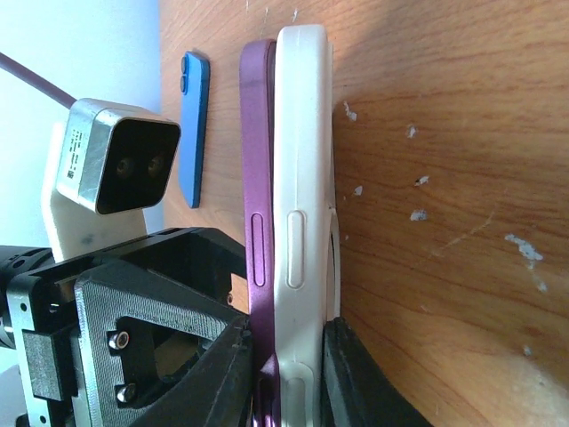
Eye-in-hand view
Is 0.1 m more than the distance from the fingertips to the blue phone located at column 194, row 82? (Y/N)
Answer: N
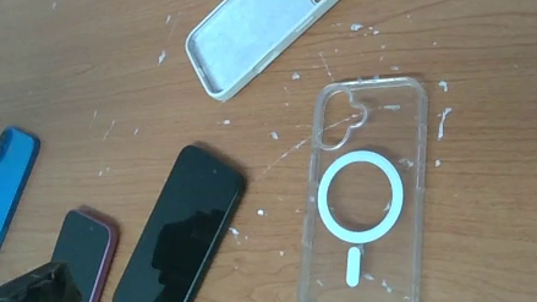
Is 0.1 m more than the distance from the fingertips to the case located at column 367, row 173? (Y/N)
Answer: N
